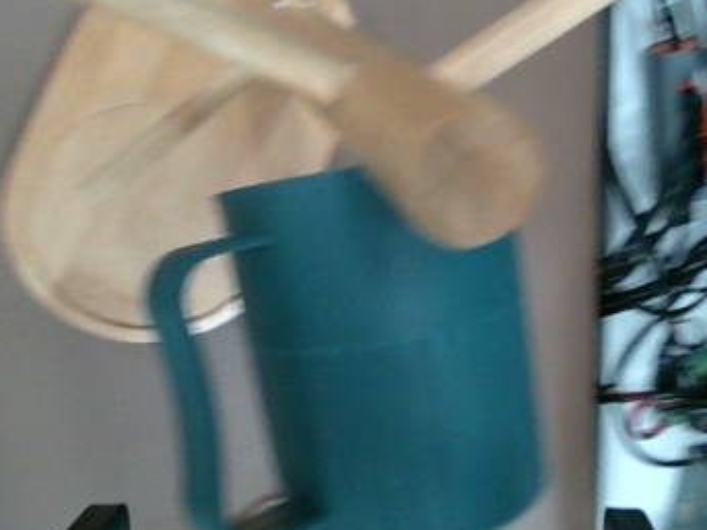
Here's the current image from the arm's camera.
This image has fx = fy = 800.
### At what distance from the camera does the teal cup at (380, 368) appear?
The teal cup at (380, 368) sits 18.7 cm from the camera.

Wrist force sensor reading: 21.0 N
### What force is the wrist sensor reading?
The wrist force sensor reads 21.0 N.

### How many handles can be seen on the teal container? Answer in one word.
One

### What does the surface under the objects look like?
It is a plain, flat, greyish-brown surface.

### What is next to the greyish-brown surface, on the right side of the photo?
A tangle of mostly black cables is next to the surface on the right.

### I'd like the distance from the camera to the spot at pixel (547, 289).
The z-distance from the camera to the spot at pixel (547, 289) is 49.7 cm.

